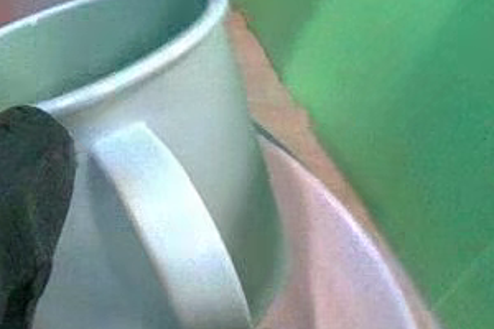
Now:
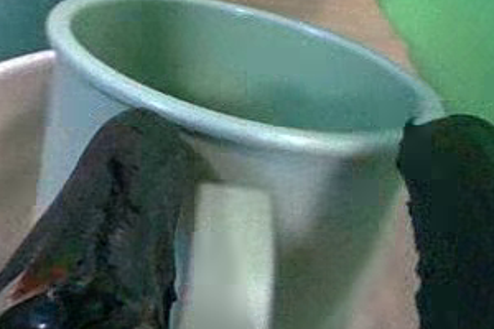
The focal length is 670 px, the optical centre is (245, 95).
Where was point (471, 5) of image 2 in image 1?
[365, 72]
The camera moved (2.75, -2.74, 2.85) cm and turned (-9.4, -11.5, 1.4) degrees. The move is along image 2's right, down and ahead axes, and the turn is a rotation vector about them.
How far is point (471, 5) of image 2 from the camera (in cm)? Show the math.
In image 1: (365, 72)
Lens distortion: small
Without the rotation = (365, 72) rotated by (9.4, 11.5, -1.4) degrees = (513, -50)
Disparity in y = -50 - 5 = -55 px
Pixels from centre = -50 - 95 = -145 px
Depth = (focal length · move down - pixels from centre · move ahead) / disparity = (670 · (-2.74) - (-145) · 2.85) / (-55) = (-1835.8 - (-413.25)) / (-55) = -1422.55 / (-55) = 25.9 cm
